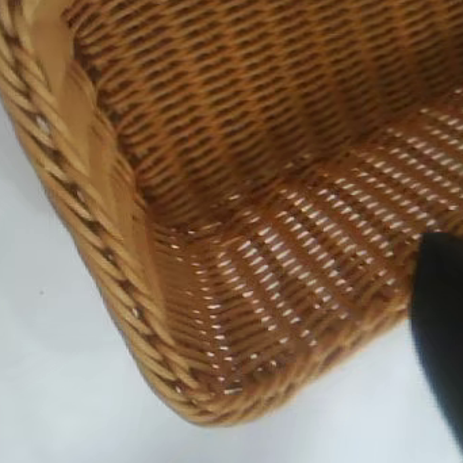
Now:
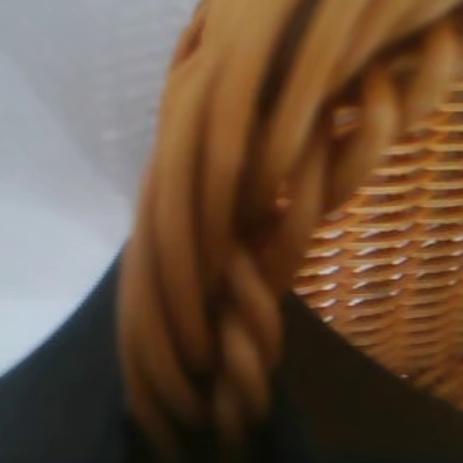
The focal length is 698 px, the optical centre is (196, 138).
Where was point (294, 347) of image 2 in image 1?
on the gripper
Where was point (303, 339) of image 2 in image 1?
on the gripper
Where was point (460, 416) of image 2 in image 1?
on the gripper
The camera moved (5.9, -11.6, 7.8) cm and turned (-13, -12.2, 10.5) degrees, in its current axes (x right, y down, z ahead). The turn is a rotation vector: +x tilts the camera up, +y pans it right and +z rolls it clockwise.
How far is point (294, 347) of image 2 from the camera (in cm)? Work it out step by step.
In image 1: it moves with the camera, so can't triangulate
Depth by eye ≈ 8.1 cm
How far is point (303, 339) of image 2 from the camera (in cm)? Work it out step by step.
In image 1: it moves with the camera, so can't triangulate
Depth by eye ≈ 8.3 cm
